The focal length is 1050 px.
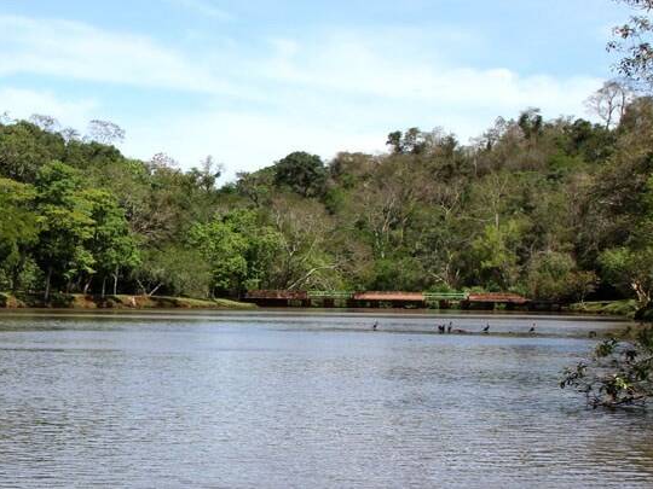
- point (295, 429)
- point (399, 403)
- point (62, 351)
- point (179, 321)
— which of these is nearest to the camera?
point (295, 429)

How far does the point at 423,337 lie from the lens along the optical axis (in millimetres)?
52223

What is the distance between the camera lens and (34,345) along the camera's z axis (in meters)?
39.2

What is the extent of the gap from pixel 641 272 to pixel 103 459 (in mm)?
59032

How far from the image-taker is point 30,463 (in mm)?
15647

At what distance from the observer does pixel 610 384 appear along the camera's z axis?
21.9m

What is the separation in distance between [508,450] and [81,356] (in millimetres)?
20563

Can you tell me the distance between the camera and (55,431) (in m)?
18.7

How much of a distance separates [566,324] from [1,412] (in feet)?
173

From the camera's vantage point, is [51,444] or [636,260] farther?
[636,260]

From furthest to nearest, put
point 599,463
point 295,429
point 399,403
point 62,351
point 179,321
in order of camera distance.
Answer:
point 179,321, point 62,351, point 399,403, point 295,429, point 599,463

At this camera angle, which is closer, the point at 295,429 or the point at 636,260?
the point at 295,429

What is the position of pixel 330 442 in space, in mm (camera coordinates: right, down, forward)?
(73, 3442, 18223)

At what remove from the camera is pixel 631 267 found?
245 ft

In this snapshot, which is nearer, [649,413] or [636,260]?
[649,413]

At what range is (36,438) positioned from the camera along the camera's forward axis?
17.8m

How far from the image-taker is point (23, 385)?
2576cm

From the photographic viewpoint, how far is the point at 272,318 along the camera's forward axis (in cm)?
7419

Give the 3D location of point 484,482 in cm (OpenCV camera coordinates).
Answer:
(225, 340, 1502)

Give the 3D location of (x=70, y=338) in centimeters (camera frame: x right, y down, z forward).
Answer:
(-1089, 402, 4453)

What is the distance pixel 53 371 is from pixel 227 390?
6571 mm

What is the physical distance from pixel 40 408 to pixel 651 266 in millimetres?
52554

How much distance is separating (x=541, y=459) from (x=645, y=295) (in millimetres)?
61409
